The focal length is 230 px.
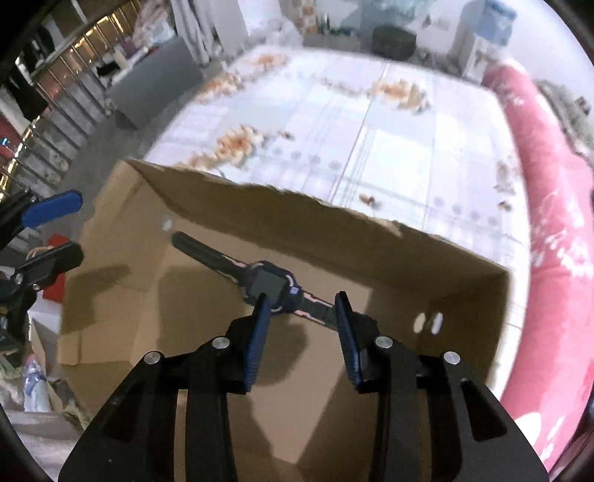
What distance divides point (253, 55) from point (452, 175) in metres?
0.408

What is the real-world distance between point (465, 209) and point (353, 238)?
0.463 feet

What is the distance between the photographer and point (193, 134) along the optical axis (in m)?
0.253

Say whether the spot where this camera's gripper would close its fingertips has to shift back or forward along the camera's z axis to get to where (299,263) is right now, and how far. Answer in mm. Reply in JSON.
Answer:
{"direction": "forward", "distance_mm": 56}

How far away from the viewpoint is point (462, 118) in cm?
22.0

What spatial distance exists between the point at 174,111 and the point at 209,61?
0.580 metres

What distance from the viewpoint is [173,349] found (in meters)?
0.173

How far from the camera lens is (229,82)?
29.0cm

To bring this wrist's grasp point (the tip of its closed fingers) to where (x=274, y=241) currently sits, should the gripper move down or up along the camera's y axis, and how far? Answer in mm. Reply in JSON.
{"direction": "up", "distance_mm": 38}

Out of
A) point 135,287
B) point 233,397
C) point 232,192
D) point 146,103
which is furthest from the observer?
point 146,103

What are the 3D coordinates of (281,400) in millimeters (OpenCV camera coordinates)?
(-18, 125, 151)

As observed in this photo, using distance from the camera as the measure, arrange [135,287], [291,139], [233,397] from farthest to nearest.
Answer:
[291,139]
[135,287]
[233,397]

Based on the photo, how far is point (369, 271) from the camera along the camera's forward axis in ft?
0.546

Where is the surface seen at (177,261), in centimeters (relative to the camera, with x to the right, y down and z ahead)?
(-12.6, 1.7, 20.1)

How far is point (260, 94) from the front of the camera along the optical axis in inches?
10.50

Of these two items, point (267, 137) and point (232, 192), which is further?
point (267, 137)

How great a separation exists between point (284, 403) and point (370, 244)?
0.458 feet

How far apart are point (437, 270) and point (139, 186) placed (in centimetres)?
23.8

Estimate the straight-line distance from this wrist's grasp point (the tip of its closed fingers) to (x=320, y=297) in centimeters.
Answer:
4.7

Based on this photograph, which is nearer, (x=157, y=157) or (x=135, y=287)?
(x=135, y=287)

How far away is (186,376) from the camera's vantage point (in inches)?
2.38

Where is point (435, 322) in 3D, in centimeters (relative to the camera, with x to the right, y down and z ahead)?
(10.2, 6.1, 14.9)

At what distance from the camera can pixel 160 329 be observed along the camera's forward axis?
0.594 feet

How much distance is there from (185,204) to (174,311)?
0.102 m

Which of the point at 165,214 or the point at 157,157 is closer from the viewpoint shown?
the point at 165,214

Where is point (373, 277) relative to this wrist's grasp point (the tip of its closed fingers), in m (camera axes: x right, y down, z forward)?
(0.053, -0.010, 0.043)

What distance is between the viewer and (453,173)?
19.4cm
